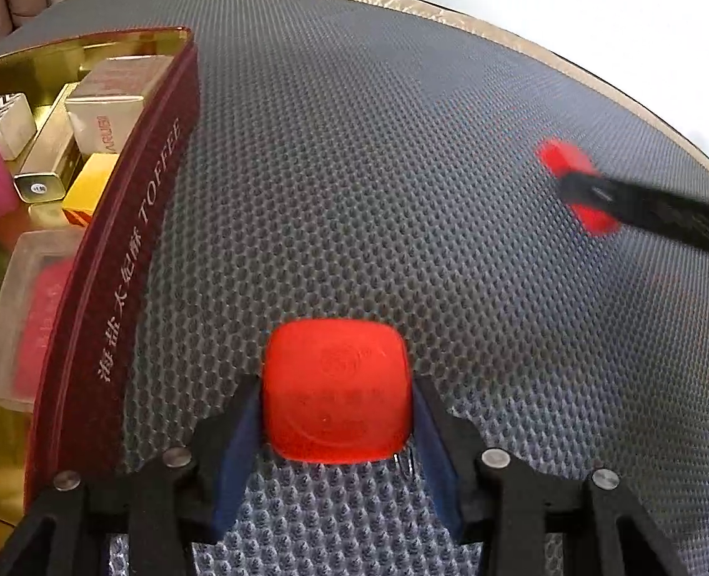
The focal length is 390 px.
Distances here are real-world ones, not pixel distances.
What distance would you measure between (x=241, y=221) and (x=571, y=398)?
16.6cm

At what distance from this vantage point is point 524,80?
288 millimetres

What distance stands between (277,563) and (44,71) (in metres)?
0.275

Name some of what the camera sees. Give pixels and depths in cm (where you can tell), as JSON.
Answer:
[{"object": "rounded red cube", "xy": [337, 390], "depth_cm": 10.7}, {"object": "dark red toffee tin", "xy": [123, 262]}, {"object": "red block", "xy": [561, 158], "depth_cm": 18.9}, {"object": "yellow block", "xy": [89, 187], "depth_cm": 13.2}]

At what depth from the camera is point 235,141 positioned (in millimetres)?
181

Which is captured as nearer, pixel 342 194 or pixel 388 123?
pixel 342 194

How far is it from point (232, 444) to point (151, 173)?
10.9 centimetres

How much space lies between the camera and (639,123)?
326 mm

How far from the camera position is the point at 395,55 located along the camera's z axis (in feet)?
0.847

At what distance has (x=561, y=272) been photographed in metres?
0.178

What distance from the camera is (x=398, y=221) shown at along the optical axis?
6.90 inches

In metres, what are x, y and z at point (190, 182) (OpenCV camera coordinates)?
(-0.077, -0.050, 0.164)

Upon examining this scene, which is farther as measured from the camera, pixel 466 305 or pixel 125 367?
pixel 466 305

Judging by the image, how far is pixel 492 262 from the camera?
0.563ft

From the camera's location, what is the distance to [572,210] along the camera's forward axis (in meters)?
0.203

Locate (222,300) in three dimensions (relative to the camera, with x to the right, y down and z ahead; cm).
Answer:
(-5.0, 0.5, 13.9)

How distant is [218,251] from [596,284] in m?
0.192

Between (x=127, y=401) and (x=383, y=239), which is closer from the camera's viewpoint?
(x=127, y=401)
